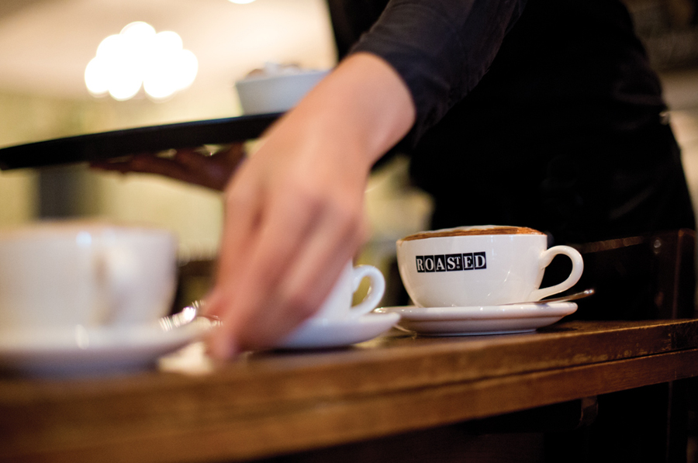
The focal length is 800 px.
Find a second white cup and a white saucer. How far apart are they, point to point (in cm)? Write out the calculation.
Second white cup: pixel (347, 292), depth ≈ 51.6 cm
White saucer: pixel (480, 318), depth ≈ 55.5 cm
Gap in the image plane ≈ 9.5 cm
Depth gap = 55.5 − 51.6 = 3.9 cm
Straight-line distance = √(gap in the image plane² + depth gap²) = √(9.5² + 3.9²) = 10.3 cm
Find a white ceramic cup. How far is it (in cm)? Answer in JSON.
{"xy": [479, 266], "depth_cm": 59.2}
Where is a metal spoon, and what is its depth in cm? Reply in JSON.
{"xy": [560, 298], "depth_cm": 63.6}
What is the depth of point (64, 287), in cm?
42.6
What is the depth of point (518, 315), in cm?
55.5
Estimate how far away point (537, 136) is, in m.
0.93
